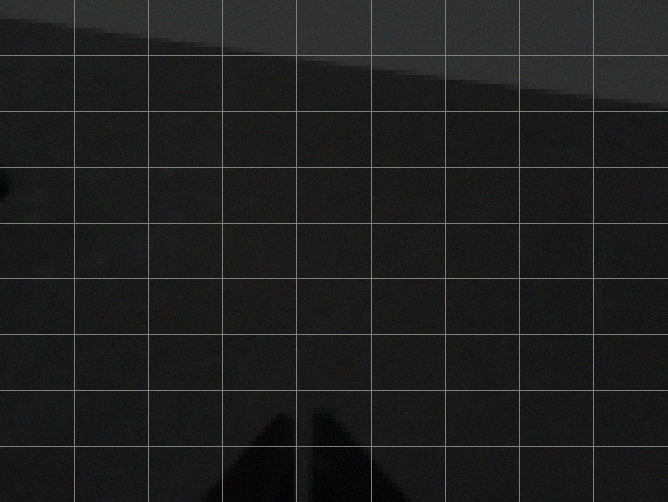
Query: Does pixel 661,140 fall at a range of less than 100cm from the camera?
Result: Yes.
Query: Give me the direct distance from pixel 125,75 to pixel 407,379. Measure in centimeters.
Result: ~40.9cm.
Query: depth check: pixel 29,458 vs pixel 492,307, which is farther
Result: Pixel 492,307.
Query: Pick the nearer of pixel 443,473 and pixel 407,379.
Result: Pixel 443,473.
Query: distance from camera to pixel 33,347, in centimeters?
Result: ~29.9cm.
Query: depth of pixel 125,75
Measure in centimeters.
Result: ~59.6cm.
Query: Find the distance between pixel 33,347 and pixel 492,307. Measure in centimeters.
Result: ~22.9cm.
